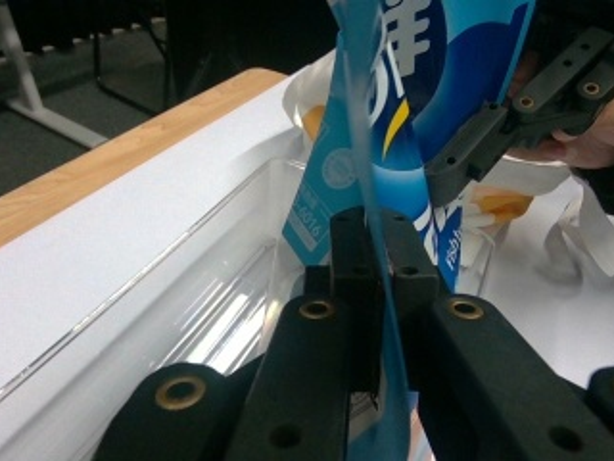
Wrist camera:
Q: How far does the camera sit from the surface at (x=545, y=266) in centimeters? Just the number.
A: 34.7
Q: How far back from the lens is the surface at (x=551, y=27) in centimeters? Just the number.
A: 17.2
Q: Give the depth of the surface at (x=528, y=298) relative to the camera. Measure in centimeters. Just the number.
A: 31.8
